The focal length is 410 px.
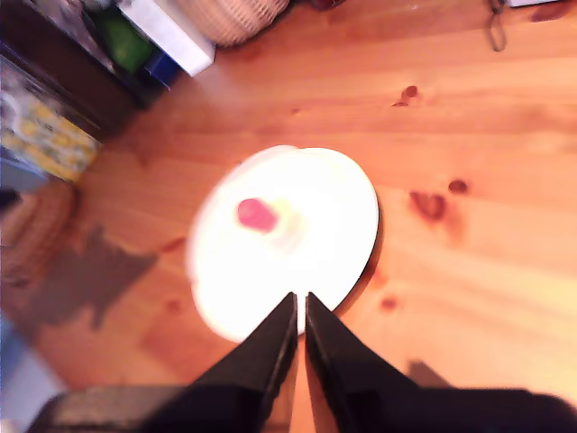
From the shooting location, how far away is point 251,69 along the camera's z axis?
62.4 centimetres

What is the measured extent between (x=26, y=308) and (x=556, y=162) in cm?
71.1

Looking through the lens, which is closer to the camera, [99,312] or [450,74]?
[450,74]

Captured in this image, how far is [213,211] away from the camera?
0.470 metres

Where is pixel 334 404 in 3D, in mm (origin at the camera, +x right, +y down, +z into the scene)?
(8, 38, 82)

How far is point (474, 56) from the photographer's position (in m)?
0.397

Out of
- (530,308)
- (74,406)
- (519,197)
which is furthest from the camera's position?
(519,197)

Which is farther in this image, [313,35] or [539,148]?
[313,35]

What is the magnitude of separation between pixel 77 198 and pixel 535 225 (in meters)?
0.706

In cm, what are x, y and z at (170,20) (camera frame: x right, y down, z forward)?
(-19.2, -30.7, 64.5)

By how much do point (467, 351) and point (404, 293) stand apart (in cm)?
6.0

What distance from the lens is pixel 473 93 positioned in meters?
0.376

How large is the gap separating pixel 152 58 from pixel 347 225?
563 millimetres

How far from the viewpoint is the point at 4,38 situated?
63.8 cm

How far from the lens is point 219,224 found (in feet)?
1.481

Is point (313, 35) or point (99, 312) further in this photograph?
point (313, 35)

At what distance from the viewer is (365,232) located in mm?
346

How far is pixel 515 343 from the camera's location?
0.261 metres

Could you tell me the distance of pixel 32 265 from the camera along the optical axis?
0.659 m

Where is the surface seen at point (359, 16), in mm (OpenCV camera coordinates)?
(85, -261, 537)

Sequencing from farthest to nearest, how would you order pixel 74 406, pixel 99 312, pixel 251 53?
1. pixel 251 53
2. pixel 99 312
3. pixel 74 406

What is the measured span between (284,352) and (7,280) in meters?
0.739
